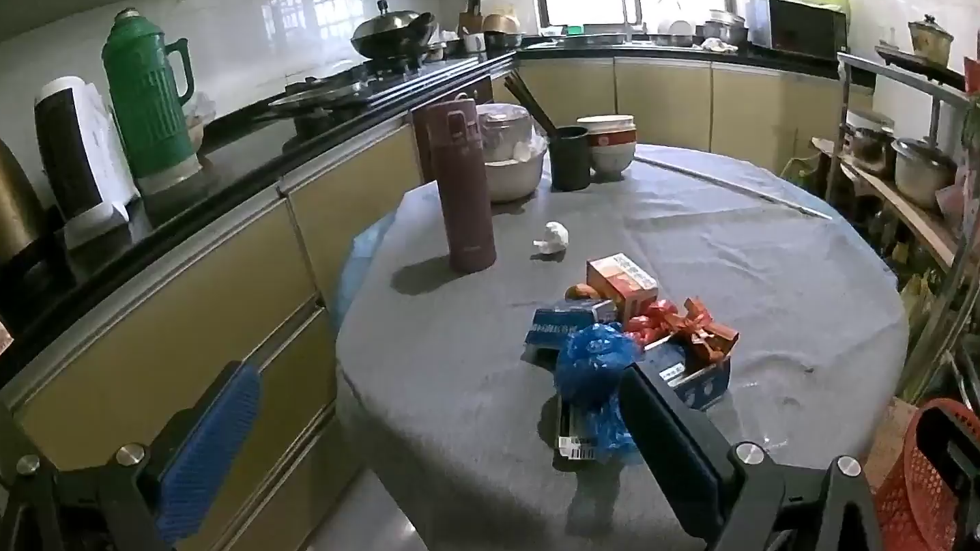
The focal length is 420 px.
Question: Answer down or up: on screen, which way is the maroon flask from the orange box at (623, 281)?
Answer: Up

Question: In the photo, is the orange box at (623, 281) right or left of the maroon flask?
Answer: Right

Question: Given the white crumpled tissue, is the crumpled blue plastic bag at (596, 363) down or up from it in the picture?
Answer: Down

